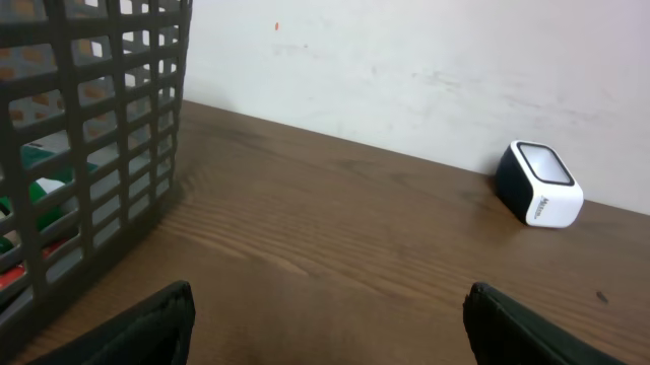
Question: gripper-frame offset to the basket located at x=91, y=113 (inches)?
Answer: 5.3 to the left; 1.0 up; 4.5 forward

